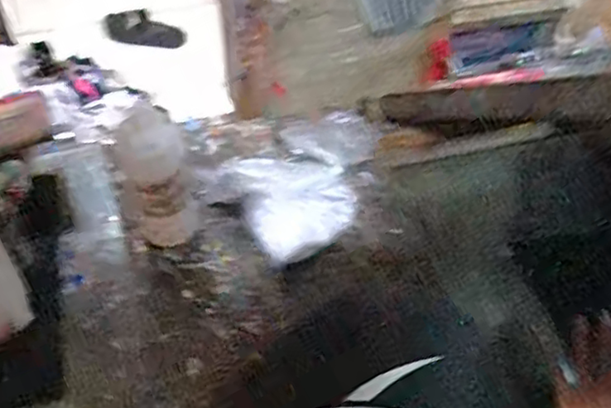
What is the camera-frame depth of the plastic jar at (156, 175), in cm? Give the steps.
Edges: (137, 105), (175, 245)
Physical size across the line of sight ≈ 19.6 cm
Size in pixels = √((175 − 137)² + (245 − 105)²) = 145 px
Focal length ≈ 650 px
Distance = focal length × physical size / size in pixels = 650 × 19.6 / 145 = 87.9 cm
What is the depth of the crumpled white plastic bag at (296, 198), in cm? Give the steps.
Edges: (207, 204), (364, 121)
Physical size across the line of sight ≈ 26.6 cm
Size in pixels = √((364 − 207)² + (204 − 121)²) = 178 px
Distance = focal length × physical size / size in pixels = 650 × 26.6 / 178 = 97.1 cm
